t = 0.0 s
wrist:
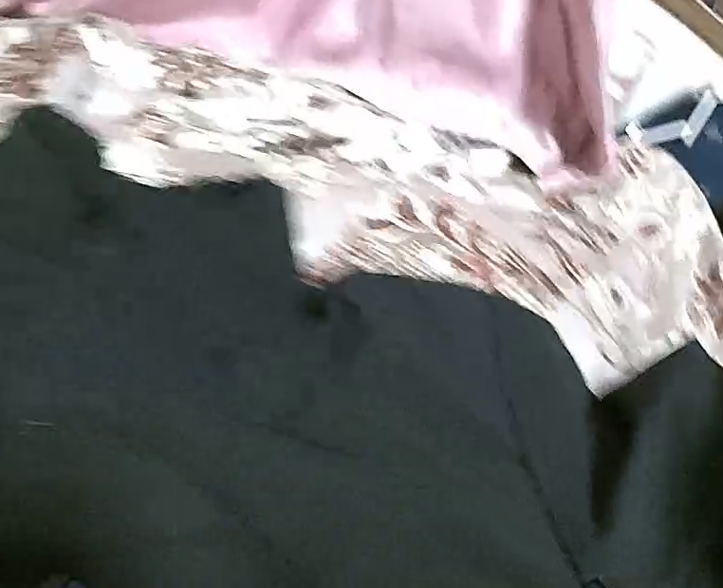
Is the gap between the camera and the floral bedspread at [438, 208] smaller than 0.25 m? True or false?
false
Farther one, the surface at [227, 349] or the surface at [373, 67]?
the surface at [373, 67]
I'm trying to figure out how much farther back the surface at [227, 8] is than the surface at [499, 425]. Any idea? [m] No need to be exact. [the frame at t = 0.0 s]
about 0.66 m
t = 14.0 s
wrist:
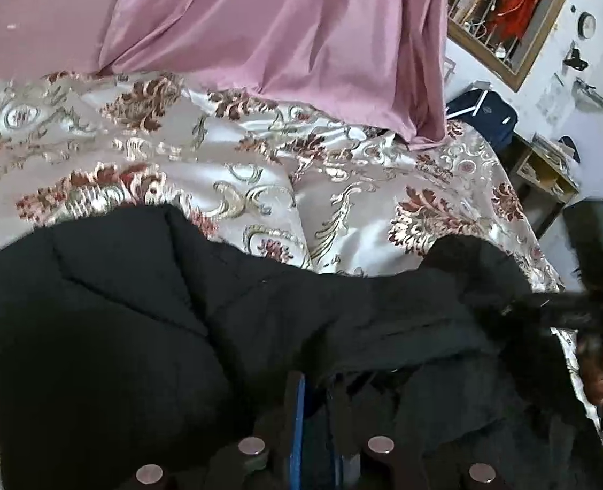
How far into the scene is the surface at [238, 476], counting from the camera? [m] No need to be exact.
about 0.06 m
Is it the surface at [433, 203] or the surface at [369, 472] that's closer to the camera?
the surface at [369, 472]
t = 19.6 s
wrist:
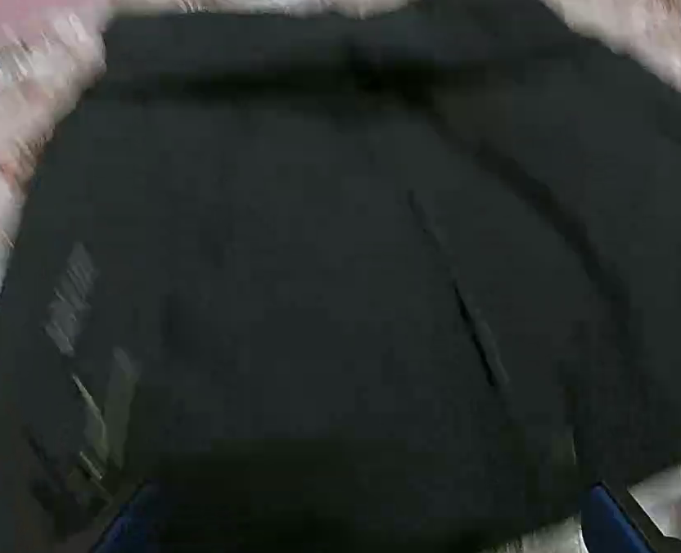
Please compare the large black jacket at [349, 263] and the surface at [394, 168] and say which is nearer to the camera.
the large black jacket at [349, 263]
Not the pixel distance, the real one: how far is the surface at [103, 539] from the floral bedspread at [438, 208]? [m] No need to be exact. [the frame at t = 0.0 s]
about 0.38 m
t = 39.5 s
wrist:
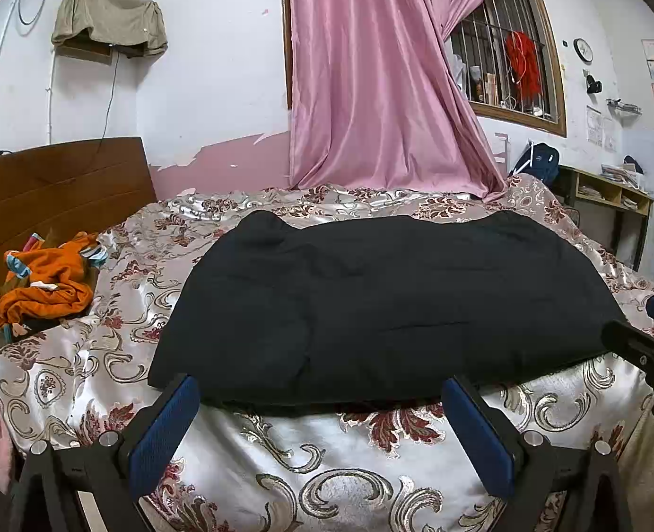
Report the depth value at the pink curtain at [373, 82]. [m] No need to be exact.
about 1.27 m
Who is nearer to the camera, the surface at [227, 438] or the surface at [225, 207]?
the surface at [227, 438]
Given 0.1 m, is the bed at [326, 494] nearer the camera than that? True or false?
false
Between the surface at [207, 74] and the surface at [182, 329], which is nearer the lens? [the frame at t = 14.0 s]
the surface at [182, 329]
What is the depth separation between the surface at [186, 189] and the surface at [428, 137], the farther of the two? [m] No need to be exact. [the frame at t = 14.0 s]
about 0.74 m
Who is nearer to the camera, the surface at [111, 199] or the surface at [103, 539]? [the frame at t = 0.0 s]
the surface at [103, 539]
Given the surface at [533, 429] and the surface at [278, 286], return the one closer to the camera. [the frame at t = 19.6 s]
the surface at [533, 429]
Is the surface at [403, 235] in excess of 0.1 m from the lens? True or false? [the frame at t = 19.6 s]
true
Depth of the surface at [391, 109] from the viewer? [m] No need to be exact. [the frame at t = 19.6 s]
about 0.34 m
